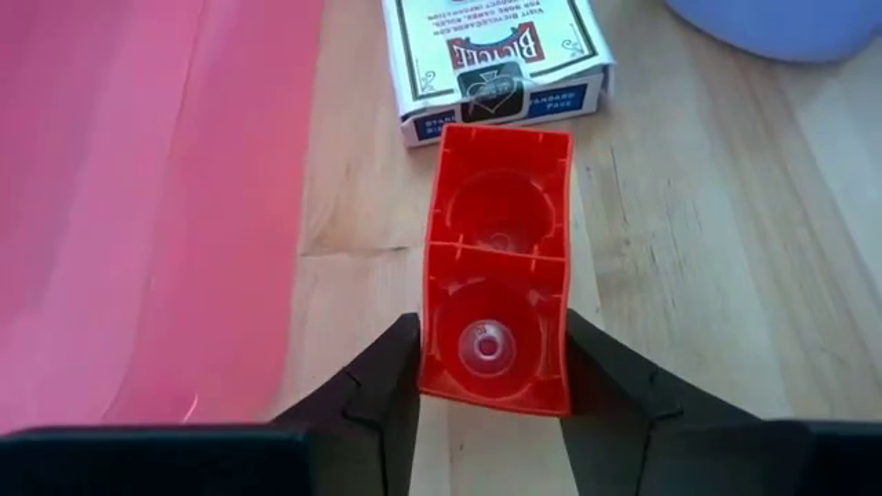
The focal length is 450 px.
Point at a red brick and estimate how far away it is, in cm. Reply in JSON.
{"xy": [498, 281], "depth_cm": 9.3}
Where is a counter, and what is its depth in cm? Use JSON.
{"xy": [689, 248], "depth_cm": 13.3}
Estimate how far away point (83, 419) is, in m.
0.131
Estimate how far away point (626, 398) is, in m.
0.066
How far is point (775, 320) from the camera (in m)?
0.123
